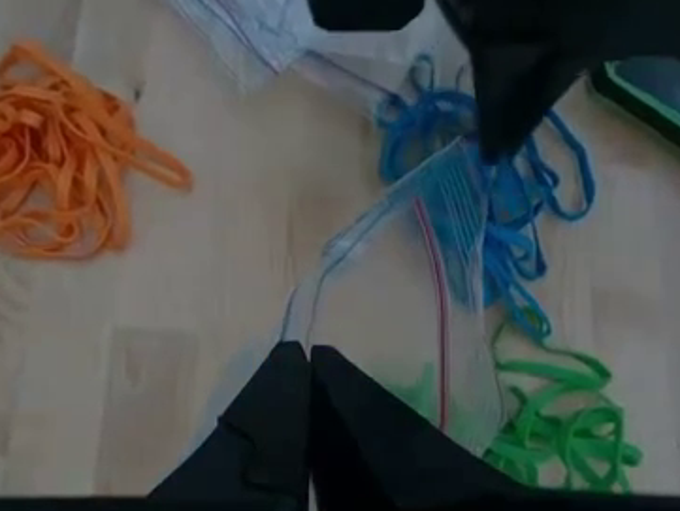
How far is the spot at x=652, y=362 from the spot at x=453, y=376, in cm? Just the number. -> 11.5
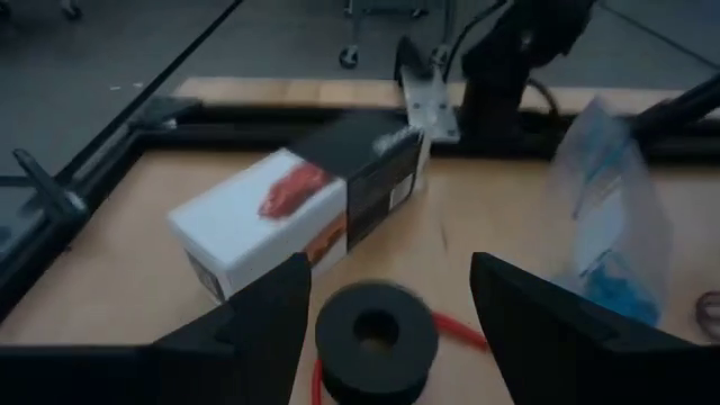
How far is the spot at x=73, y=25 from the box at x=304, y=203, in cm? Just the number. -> 385.3
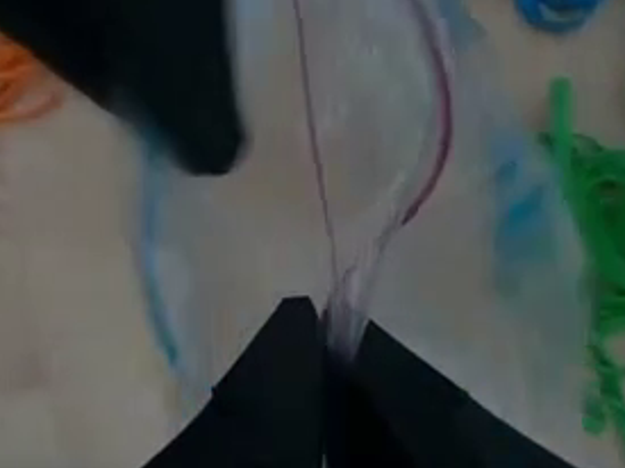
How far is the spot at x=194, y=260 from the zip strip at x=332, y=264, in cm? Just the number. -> 5.2
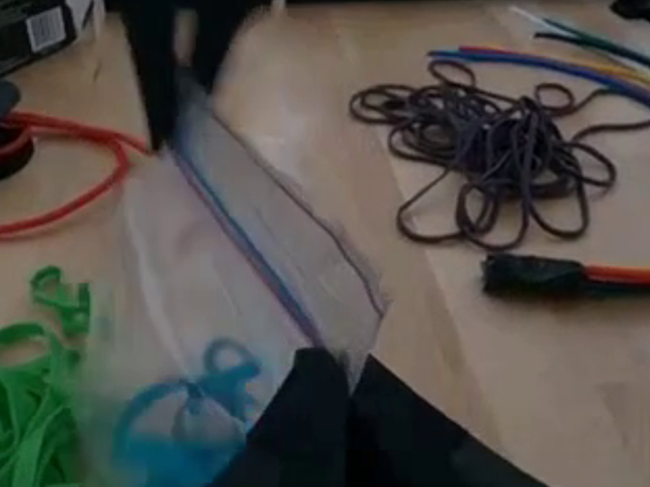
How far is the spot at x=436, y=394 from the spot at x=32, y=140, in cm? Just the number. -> 26.7
